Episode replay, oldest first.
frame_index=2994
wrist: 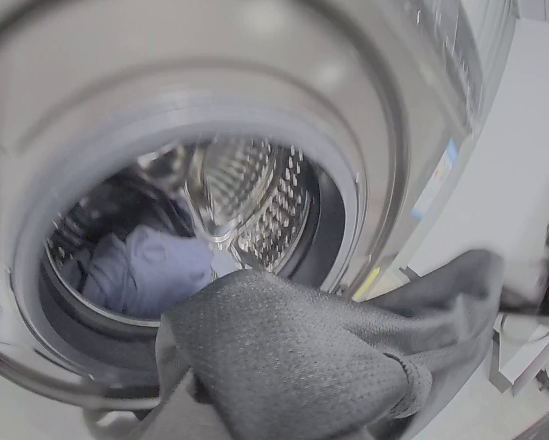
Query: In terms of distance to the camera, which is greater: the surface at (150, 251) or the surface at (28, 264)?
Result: surface at (150, 251)
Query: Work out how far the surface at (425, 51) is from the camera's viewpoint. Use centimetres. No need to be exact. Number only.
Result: 18
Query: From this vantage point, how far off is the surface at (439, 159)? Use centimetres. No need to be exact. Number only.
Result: 30
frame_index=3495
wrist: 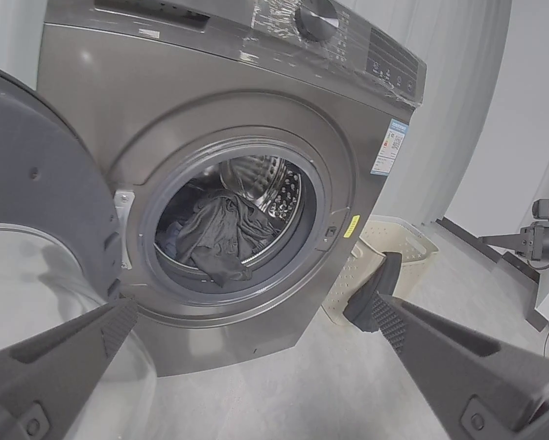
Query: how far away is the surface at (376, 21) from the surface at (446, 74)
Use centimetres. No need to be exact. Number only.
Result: 70
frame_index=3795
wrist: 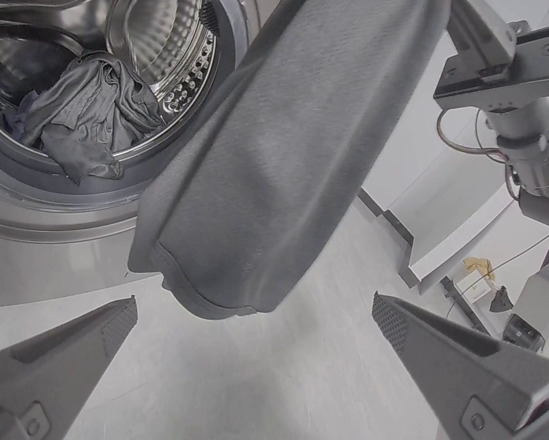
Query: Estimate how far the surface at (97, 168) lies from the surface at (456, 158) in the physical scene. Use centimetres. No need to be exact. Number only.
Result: 263
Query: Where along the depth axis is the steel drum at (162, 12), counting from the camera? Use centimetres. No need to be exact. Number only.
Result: 37
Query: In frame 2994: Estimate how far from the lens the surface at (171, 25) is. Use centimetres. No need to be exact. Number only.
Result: 9
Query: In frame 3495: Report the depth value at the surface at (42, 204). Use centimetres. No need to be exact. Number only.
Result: 13
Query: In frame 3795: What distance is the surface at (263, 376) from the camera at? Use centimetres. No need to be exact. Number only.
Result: 64
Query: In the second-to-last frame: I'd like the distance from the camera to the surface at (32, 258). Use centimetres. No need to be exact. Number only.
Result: 13
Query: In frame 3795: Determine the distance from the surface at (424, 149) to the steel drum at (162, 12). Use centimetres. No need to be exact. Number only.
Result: 235
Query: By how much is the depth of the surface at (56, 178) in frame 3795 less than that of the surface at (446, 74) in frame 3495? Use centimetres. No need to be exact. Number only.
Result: 94
